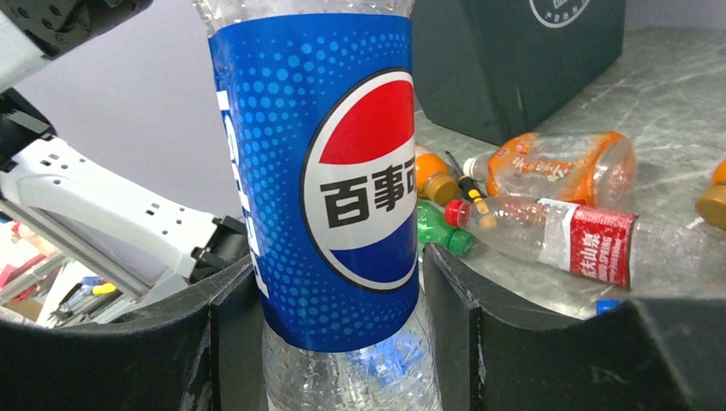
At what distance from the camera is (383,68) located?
0.086 meters

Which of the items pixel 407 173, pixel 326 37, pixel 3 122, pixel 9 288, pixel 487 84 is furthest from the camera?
pixel 9 288

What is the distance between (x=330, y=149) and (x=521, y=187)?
1.236 ft

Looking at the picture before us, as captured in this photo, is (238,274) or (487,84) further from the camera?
(487,84)

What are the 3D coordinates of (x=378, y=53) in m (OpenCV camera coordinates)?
(0.002, -0.034, 0.084)

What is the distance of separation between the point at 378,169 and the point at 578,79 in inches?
22.51

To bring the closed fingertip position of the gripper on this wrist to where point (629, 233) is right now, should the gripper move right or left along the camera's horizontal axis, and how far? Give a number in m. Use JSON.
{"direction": "right", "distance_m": 0.217}

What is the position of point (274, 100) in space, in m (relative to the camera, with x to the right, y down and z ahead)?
(-0.021, -0.023, 0.081)

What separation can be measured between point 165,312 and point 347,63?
0.205ft

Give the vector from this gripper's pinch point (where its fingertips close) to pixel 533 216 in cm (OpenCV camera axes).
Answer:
(16.3, -0.7, 20.6)

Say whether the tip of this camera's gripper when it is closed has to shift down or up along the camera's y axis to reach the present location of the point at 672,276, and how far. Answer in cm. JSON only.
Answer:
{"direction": "down", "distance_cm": 3.8}

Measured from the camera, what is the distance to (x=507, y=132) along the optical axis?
523 millimetres

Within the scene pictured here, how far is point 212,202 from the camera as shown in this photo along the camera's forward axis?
0.700 m

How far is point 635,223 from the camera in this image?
300mm

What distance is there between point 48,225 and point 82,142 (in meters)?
0.144

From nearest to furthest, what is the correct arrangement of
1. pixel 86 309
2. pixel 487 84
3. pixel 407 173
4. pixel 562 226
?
1. pixel 407 173
2. pixel 562 226
3. pixel 487 84
4. pixel 86 309

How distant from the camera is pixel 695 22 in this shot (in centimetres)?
55.9

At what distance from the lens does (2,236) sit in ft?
3.622

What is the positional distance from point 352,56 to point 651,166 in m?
0.466

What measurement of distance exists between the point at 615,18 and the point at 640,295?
1.374 ft

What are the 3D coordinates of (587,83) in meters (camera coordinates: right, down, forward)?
(0.332, -0.183, 0.561)

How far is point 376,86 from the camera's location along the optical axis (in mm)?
85

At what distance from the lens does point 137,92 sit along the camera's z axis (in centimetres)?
56.6

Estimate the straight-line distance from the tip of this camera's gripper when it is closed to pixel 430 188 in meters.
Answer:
0.366

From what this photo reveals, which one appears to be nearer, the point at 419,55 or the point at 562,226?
the point at 562,226

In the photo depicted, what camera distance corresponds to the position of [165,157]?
62.7 cm

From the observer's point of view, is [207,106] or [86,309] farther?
[86,309]
